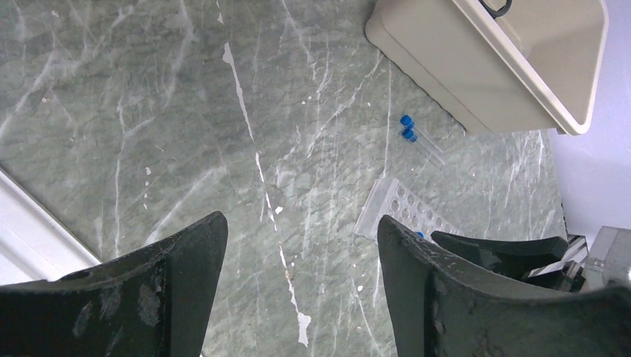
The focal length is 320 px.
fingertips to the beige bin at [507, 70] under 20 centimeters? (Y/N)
N.

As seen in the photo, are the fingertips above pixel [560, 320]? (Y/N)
Y.

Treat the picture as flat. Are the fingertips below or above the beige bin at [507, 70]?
Below.

